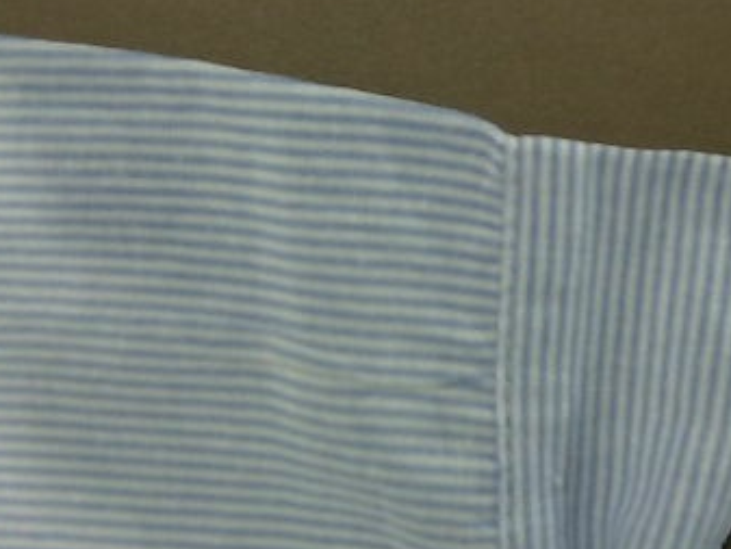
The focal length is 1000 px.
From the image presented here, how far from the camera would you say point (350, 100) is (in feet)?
0.529

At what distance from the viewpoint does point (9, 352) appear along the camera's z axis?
17.9cm

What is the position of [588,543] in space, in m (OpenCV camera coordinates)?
(0.035, 0.042, 0.157)

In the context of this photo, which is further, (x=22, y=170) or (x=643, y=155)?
(x=22, y=170)

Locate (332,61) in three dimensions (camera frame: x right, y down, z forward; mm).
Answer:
(-5, -34, 162)

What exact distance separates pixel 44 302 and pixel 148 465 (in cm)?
3.2

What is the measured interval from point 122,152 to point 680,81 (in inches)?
3.61

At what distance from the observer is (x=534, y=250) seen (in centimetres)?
15.7

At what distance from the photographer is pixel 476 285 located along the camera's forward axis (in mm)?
160

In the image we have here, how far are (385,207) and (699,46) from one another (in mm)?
56

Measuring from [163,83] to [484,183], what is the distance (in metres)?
0.055

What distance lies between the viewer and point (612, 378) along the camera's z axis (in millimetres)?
158

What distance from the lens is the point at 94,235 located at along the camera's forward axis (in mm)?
174

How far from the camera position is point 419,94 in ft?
0.523

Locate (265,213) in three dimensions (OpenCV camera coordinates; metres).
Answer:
(-0.016, -0.010, 0.167)

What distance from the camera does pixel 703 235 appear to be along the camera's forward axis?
15.3cm

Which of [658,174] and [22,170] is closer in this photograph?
[658,174]

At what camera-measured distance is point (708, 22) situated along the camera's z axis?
149 millimetres

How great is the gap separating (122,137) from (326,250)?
0.039 meters

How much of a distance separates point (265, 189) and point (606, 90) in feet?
0.189
